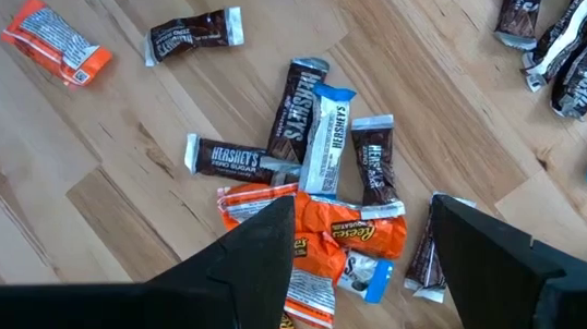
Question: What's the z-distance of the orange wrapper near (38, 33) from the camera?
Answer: 10.5 inches

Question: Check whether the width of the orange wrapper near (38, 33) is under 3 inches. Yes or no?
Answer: yes

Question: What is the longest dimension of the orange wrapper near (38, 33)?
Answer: 3.2 inches

